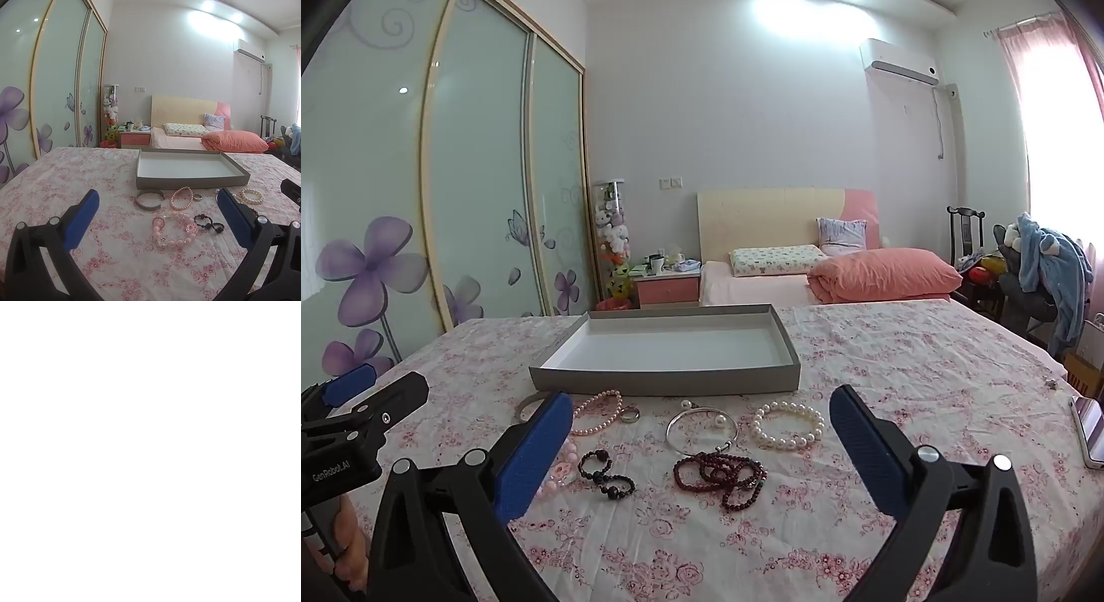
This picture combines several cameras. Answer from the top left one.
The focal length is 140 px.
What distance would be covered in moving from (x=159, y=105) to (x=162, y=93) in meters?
0.24

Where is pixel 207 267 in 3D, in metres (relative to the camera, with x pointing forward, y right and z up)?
(0.141, 0.080, -0.171)

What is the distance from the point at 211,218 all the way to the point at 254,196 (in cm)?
16.1

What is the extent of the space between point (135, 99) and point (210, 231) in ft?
7.64

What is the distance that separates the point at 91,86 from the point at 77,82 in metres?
0.47

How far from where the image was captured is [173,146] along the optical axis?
5.274 ft

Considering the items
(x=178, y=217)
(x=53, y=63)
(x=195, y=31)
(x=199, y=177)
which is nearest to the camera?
(x=178, y=217)

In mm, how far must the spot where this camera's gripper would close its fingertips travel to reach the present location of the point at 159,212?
160

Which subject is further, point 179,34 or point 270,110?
point 270,110

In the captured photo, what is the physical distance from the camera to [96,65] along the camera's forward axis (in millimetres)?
1806

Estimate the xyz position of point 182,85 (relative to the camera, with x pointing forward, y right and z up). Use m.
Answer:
(2.232, 0.544, 1.118)

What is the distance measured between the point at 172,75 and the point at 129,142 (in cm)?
134.1

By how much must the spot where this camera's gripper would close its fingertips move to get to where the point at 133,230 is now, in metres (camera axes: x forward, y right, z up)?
(0.088, -0.037, -0.102)

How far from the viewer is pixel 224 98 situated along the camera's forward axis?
2.32 m

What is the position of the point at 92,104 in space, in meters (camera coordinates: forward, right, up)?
(1.911, -0.869, 0.673)

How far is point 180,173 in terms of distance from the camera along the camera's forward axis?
1.361ft

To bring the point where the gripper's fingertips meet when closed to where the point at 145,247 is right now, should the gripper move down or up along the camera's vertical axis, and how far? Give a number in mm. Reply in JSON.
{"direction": "down", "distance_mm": 116}

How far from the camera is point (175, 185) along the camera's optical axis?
33.1cm

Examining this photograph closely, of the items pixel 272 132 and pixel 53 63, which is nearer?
pixel 53 63

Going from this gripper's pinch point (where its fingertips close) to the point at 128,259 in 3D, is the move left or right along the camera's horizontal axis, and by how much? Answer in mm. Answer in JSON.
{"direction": "left", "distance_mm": 43}

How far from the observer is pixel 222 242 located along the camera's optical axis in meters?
0.18

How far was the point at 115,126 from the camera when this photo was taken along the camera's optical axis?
7.257 ft

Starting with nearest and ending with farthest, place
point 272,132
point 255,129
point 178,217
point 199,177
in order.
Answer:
point 178,217
point 199,177
point 272,132
point 255,129

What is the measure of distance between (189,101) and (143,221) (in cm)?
233.7

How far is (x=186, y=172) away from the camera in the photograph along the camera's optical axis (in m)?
0.42

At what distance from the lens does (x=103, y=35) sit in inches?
67.56
